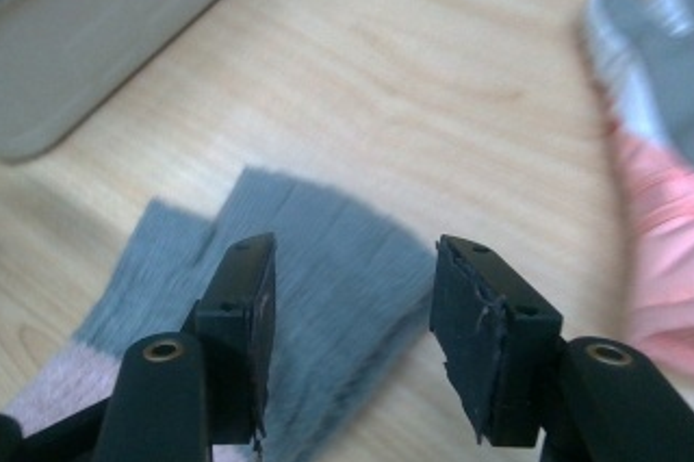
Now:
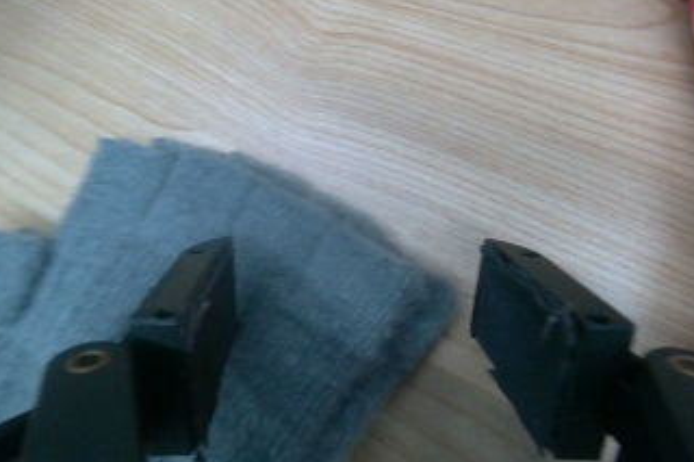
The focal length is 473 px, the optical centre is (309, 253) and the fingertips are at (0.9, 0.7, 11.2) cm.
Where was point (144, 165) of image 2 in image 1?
[275, 184]
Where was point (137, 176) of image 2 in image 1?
[270, 190]
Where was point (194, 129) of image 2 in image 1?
[301, 167]
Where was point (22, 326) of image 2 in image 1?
[199, 271]
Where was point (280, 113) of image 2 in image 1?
[356, 165]
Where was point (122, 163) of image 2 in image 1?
[260, 181]
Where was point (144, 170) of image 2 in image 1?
[274, 186]
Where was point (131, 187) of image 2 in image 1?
[266, 197]
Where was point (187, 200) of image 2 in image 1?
[302, 208]
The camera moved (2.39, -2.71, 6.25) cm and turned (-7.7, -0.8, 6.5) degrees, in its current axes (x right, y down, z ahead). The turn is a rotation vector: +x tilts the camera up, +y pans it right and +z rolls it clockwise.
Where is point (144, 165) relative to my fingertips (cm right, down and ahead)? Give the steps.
Same point in image 1: (275, 184)
Lens distortion: small
Without the rotation = (275, 184) rotated by (7.7, 0.8, -6.5) degrees = (269, 122)
Parallax in x = 269 - 144 = 125 px
Pixels from centre = 269 - 309 = -40 px
Depth = (focal length * move right - pixels from centre * move ahead) / parallax = (473 * 2.39 - (-40) * 6.25) / 125 = (1130.47 - (-250)) / 125 = 1380.47 / 125 = 11.0 cm
Right of the camera = (x - centre x) * depth / focal length = (144 - 309) * 11.0 / 473 = -3.8 cm
Down from the camera = (y - centre y) * depth / focal length = (165 - 253) * 11.0 / 473 = -2.0 cm
From the fingertips = (right, down, depth) - fingertips = (-3.8, -2.0, 11.0) - (0.9, 0.7, 11.2) = (-4.7, -2.7, -0.2) cm
Between the fingers? no
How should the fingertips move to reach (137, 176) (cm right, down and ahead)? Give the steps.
Same point in image 1: (270, 190)
Lens distortion: small
Without the rotation = (270, 190) rotated by (7.7, 0.8, -6.5) degrees = (265, 129)
Parallax in x = 265 - 137 = 128 px
Pixels from centre = 265 - 309 = -44 px
Depth = (focal length * move right - pixels from centre * move ahead) / parallax = (473 * 2.39 - (-44) * 6.25) / 128 = (1130.47 - (-275)) / 128 = 1405.47 / 128 = 11.0 cm
Right of the camera = (x - centre x) * depth / focal length = (137 - 309) * 11.0 / 473 = -4.0 cm
Down from the camera = (y - centre y) * depth / focal length = (176 - 253) * 11.0 / 473 = -1.8 cm
From the fingertips = (right, down, depth) - fingertips = (-4.0, -1.8, 11.0) - (0.9, 0.7, 11.2) = (-4.9, -2.5, -0.2) cm
Between the fingers? no
